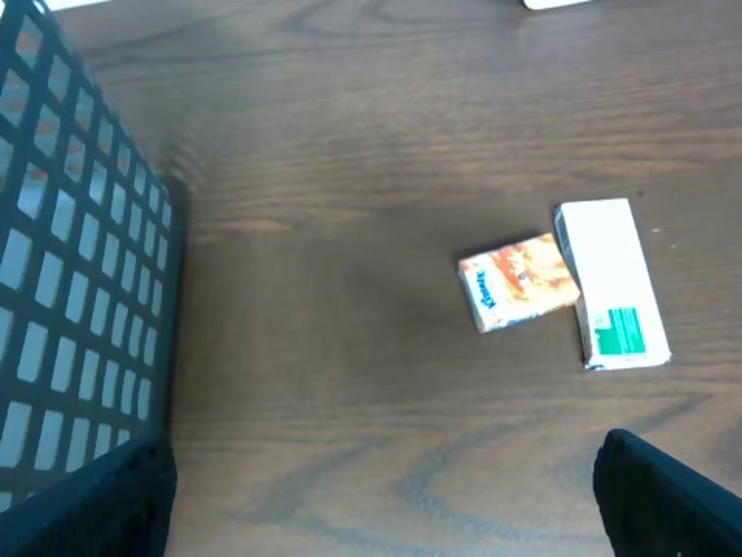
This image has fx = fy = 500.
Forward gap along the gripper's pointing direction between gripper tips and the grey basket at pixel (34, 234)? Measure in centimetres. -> 15.1 centimetres
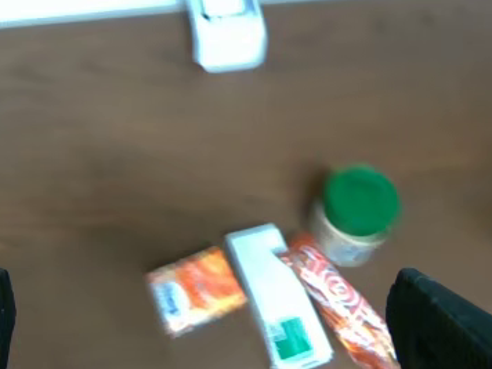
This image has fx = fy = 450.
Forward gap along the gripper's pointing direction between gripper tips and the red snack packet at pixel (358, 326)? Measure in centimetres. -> 20.8 centimetres
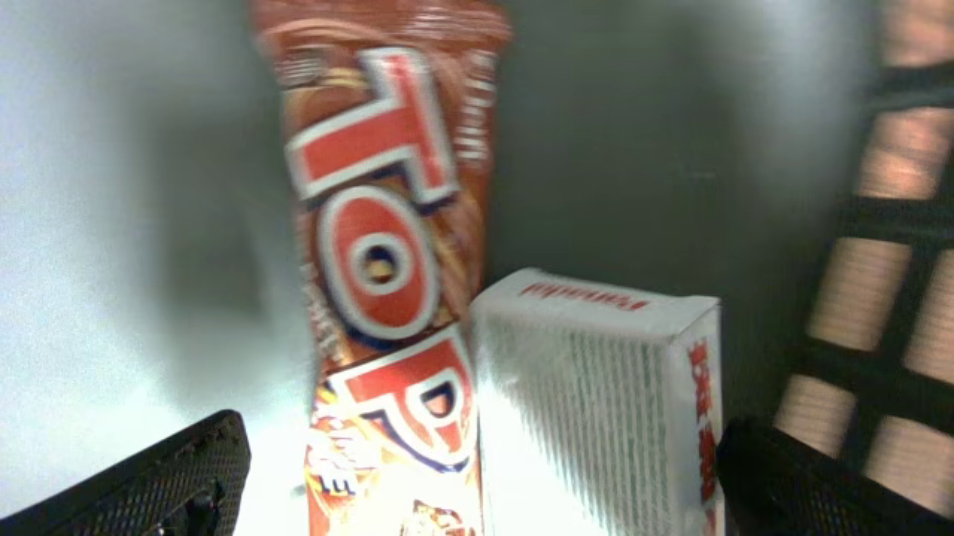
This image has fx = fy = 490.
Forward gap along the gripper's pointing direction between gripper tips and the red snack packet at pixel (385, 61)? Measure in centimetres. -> 3.4 centimetres
